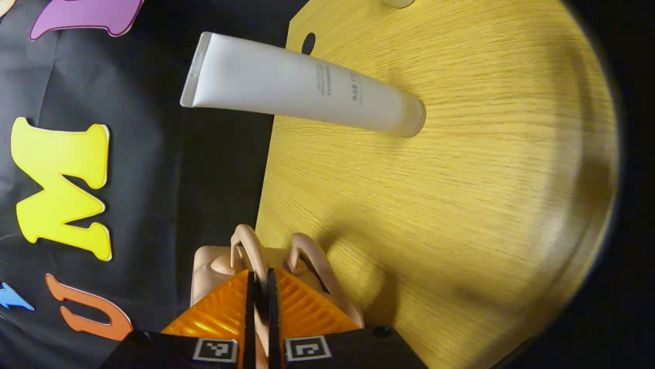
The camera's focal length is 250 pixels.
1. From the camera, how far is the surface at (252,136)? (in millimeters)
478 millimeters
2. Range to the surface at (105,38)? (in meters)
0.262 meters
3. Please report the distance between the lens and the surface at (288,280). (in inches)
4.9 inches
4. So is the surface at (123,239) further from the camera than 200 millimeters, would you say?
yes
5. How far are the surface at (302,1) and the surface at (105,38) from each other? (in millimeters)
490 millimeters
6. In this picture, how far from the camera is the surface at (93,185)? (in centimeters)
33.3 centimeters
